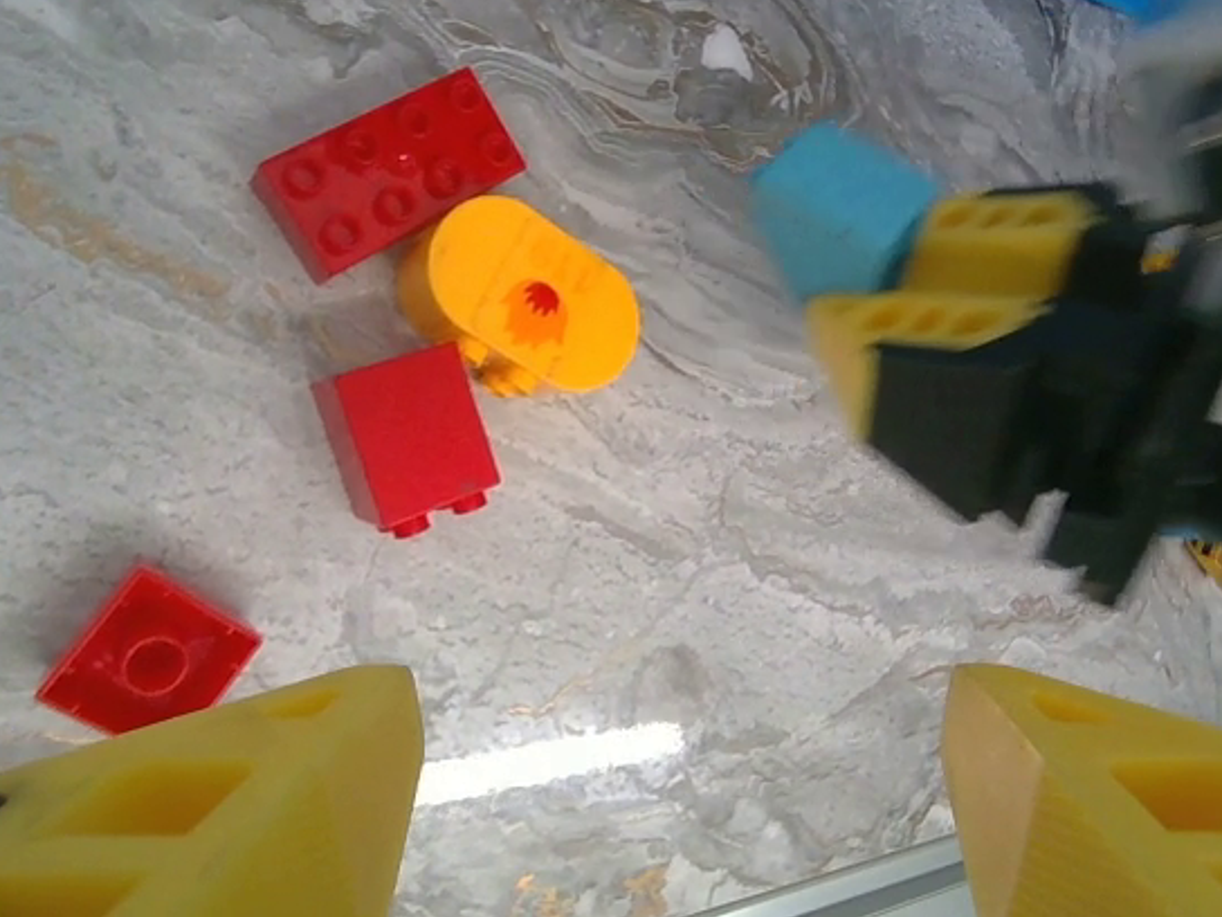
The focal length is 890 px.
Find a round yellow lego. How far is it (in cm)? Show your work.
Pixel: (540, 313)
Opposite edges: (428, 234), (617, 376)
Size in the image = sqrt((617 - 428)^2 + (376 - 234)^2) = 236 px
Physical size ≈ 6.3 cm
Depth = focal length * physical size / size in the image = 890 * 6.3 / 236 = 23.8 cm
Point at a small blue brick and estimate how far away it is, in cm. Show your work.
Pixel: (841, 205)
Opposite edges: (752, 178), (903, 257)
Size in the image = sqrt((903 - 752)^2 + (257 - 178)^2) = 170 px
Physical size ≈ 4.4 cm
Depth = focal length * physical size / size in the image = 890 * 4.4 / 170 = 23.0 cm
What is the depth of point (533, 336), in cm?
23.3
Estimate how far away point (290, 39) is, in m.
0.23
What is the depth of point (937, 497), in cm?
22.5
